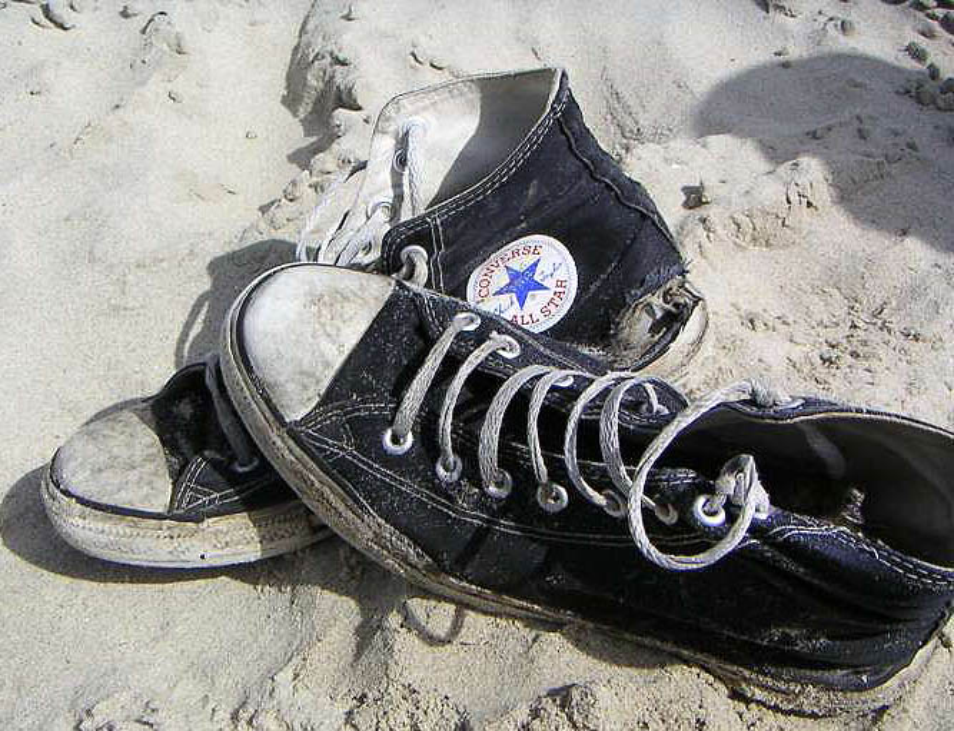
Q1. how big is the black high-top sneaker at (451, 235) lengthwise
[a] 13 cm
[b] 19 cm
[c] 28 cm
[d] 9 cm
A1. [c] 28 cm

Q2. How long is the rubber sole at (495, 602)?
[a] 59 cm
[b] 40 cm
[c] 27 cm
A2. [c] 27 cm

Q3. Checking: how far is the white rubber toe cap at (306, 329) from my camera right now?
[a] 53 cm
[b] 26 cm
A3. [a] 53 cm

